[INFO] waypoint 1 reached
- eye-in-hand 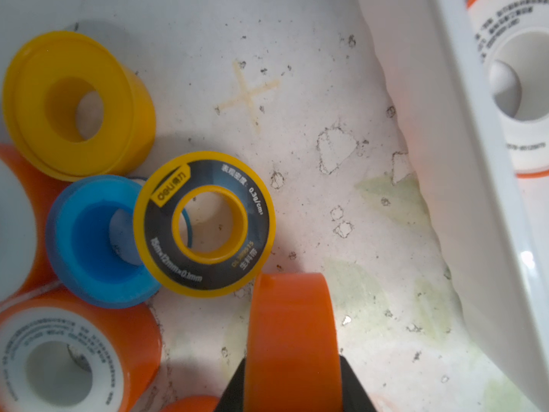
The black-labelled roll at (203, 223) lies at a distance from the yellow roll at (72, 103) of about three inches.
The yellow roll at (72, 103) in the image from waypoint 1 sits five inches from the camera.
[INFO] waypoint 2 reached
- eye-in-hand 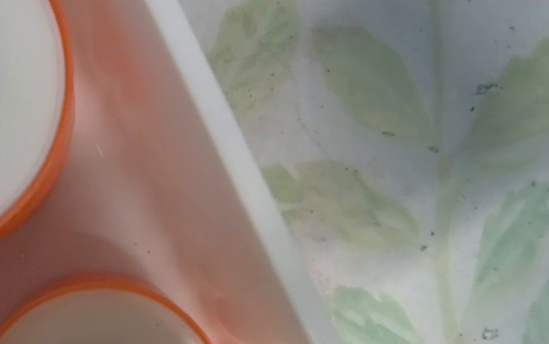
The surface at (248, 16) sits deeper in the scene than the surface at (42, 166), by three inches.
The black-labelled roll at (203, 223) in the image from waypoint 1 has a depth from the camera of five inches.
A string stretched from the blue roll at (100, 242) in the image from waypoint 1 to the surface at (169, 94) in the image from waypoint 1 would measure three inches.
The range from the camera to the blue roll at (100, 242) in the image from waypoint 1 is five inches.
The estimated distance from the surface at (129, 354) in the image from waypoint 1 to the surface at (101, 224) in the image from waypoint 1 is two inches.
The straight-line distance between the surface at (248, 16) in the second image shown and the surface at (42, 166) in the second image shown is four inches.
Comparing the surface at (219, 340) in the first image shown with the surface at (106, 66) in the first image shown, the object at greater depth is the surface at (219, 340) in the first image shown.
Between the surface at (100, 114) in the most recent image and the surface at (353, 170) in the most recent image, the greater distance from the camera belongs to the surface at (353, 170) in the most recent image.
